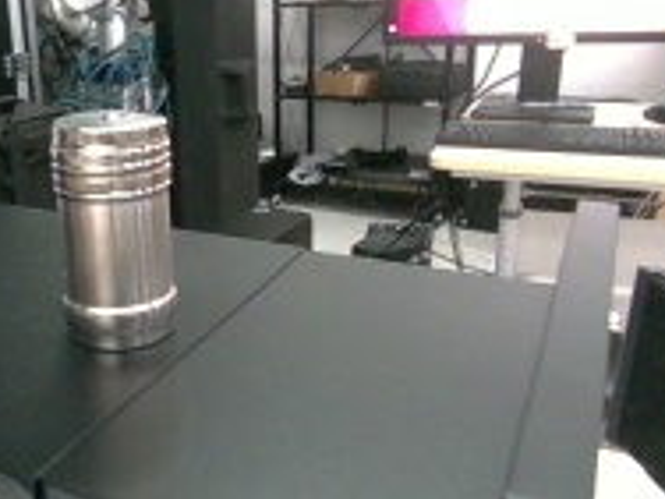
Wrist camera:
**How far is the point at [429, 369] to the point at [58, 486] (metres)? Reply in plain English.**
distance from the point at [429, 369] to the point at [58, 486] is roughly 0.13 metres

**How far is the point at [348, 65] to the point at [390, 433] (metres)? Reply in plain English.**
distance from the point at [348, 65] to the point at [390, 433] is roughly 3.03 metres

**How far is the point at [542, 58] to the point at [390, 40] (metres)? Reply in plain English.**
distance from the point at [542, 58] to the point at [390, 40] is roughly 0.30 metres

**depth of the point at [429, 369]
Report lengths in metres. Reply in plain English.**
The estimated depth of the point at [429, 369] from the camera is 0.26 metres.

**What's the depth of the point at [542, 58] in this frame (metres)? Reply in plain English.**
The point at [542, 58] appears at a camera distance of 1.68 metres.

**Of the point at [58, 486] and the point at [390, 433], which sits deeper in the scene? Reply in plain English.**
From the camera's viewpoint, the farther of the point at [58, 486] and the point at [390, 433] is the point at [390, 433].

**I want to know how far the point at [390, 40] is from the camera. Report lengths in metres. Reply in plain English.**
The point at [390, 40] appears at a camera distance of 1.68 metres.

